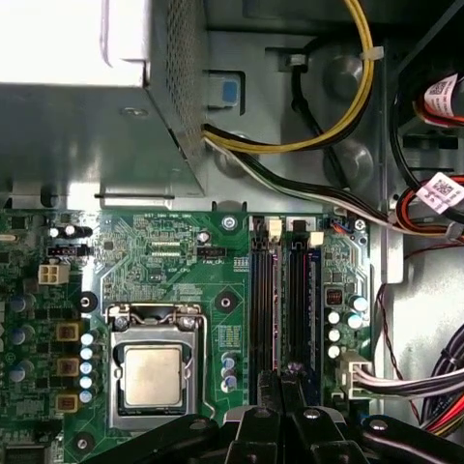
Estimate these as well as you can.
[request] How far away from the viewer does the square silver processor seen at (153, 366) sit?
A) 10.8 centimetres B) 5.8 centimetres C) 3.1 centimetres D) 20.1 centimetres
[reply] D
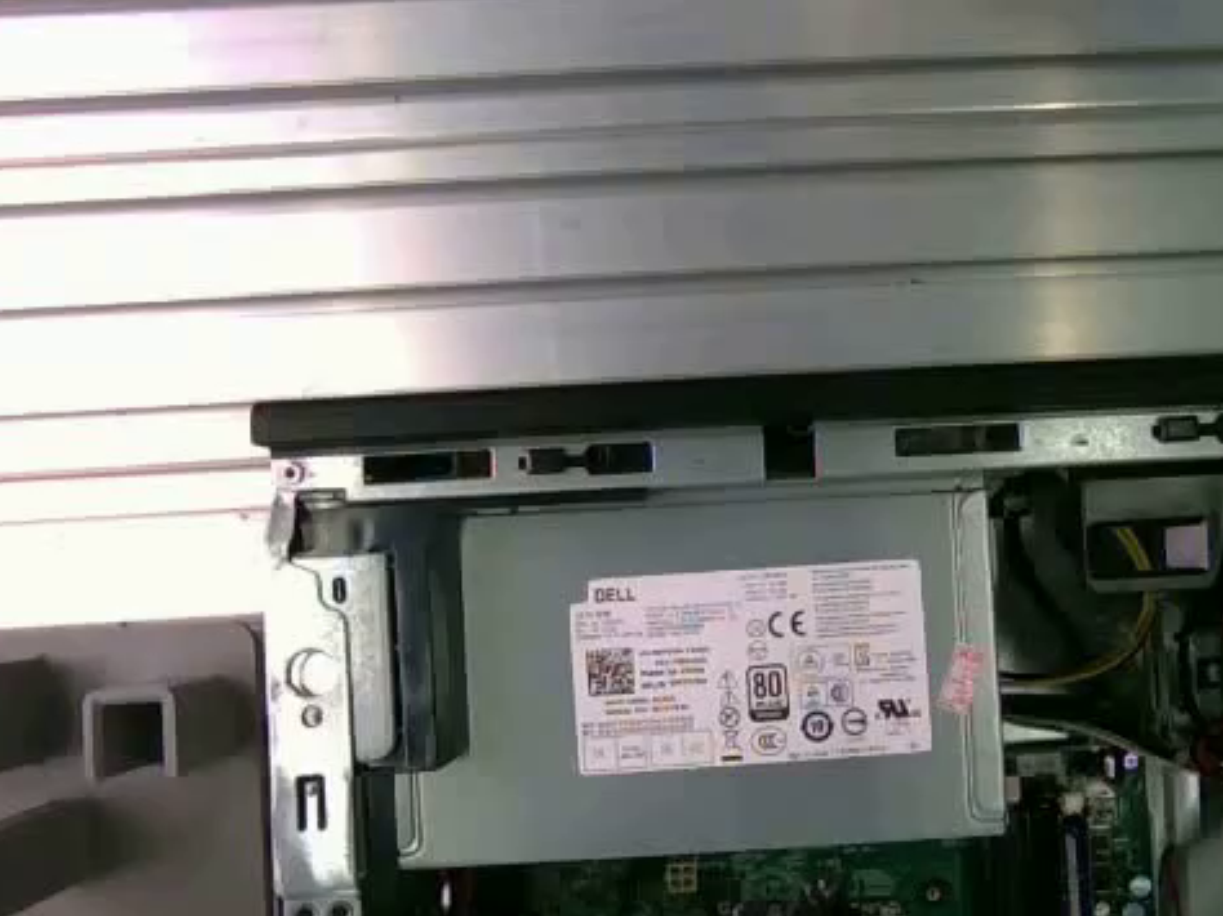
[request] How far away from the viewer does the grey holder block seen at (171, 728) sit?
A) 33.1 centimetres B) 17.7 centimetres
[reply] A
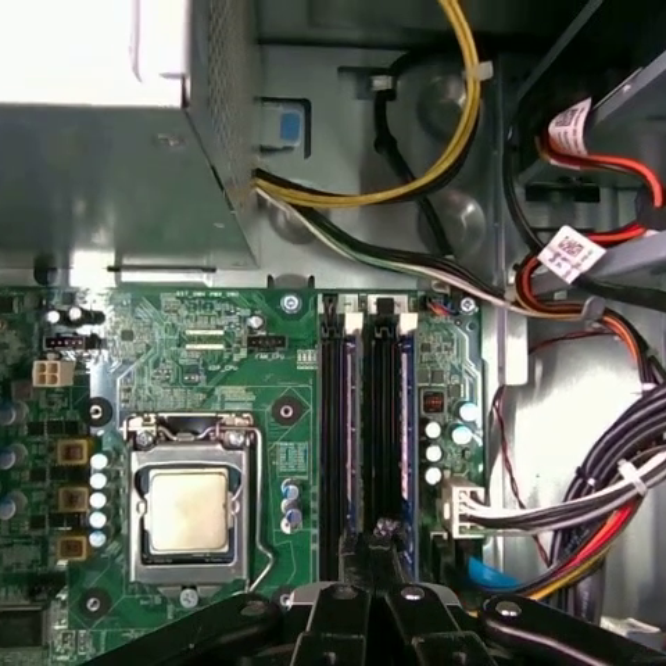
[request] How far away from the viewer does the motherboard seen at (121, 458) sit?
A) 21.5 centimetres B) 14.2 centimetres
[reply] A
